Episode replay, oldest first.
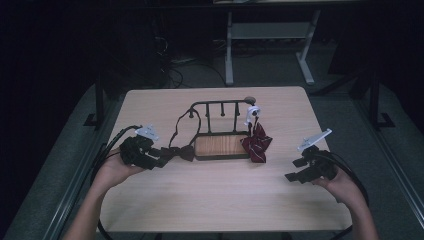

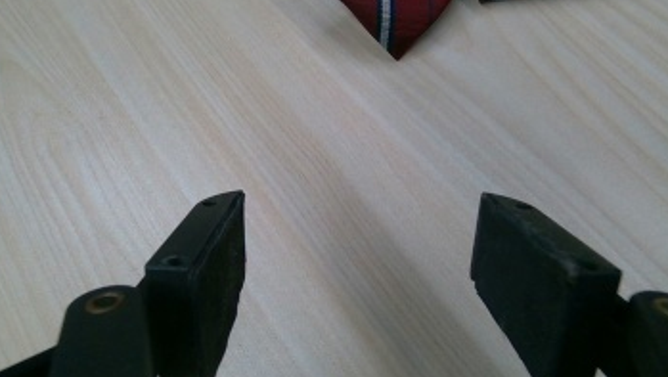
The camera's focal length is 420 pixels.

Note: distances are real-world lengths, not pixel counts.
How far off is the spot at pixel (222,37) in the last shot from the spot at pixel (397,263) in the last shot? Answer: My estimate is 12.7 centimetres.
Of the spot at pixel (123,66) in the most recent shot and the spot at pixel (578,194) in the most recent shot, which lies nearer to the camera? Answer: The spot at pixel (578,194) in the most recent shot is the nearer one.
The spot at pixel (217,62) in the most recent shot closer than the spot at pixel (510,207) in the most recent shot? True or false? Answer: false
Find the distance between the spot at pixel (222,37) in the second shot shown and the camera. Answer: Around 18.9 centimetres.
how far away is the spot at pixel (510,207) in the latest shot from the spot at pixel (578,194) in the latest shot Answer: About 8.7 centimetres apart.
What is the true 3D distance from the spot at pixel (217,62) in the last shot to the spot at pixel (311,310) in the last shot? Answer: Around 11.6 centimetres, point to point.
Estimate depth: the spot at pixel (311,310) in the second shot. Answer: It's about 15.7 centimetres away.
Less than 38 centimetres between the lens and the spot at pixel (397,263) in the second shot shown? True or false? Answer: true
